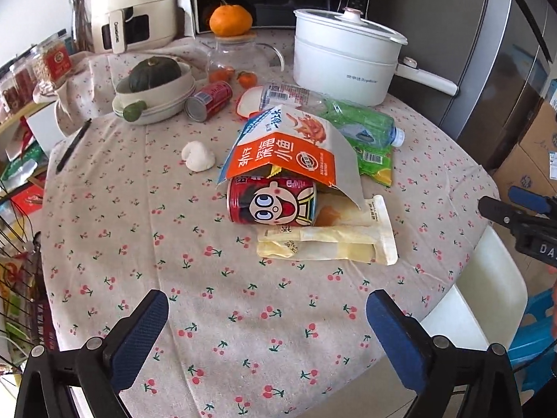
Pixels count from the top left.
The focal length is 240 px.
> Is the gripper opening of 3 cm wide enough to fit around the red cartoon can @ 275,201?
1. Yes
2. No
2
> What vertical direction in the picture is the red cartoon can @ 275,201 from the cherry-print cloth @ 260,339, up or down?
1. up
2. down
1
